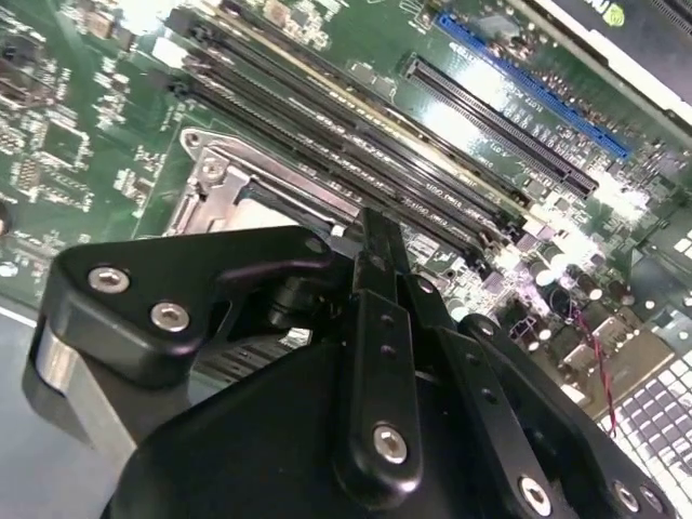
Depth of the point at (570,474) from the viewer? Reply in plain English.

Its depth is about 3.3 inches.

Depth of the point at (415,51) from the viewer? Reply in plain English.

Its depth is about 6.2 inches.

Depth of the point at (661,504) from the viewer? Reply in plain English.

Its depth is about 3.1 inches.

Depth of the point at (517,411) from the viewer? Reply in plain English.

Its depth is about 3.9 inches.

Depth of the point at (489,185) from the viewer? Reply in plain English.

Its depth is about 7.0 inches.

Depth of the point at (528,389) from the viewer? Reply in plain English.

Its depth is about 3.9 inches.

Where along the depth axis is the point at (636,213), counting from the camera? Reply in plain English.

I'd estimate 7.4 inches.

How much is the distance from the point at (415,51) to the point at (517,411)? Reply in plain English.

Roughly 5.0 inches in a straight line.

